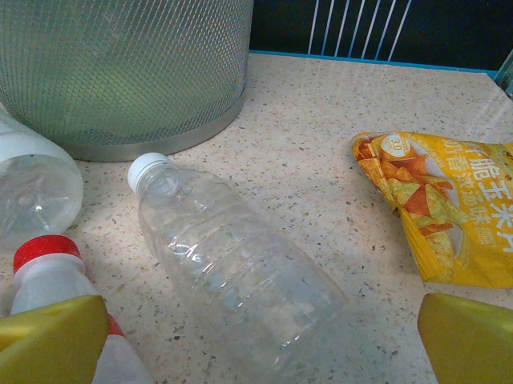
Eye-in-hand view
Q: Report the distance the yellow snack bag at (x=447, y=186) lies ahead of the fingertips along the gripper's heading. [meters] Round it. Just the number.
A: 0.12
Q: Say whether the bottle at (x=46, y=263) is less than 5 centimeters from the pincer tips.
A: No
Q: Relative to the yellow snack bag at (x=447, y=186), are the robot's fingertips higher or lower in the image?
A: Lower
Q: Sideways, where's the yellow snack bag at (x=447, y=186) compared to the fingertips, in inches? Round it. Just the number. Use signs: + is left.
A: -5
